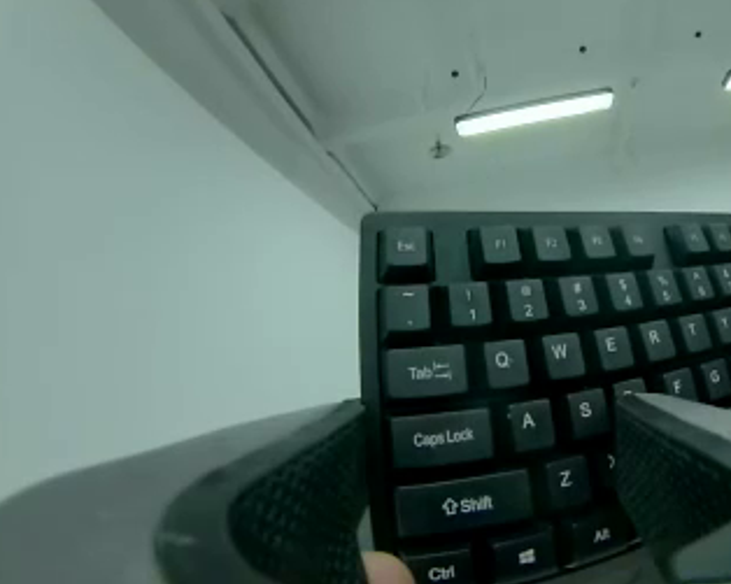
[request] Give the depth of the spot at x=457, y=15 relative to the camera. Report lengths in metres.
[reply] Roughly 1.949 m.
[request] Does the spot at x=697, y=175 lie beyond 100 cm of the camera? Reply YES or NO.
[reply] YES
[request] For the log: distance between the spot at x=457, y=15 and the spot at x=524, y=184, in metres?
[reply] I'd say 1.980 m.
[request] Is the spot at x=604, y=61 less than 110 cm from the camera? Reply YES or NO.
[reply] NO
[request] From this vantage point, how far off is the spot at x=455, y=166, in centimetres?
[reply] Roughly 353.3 cm.
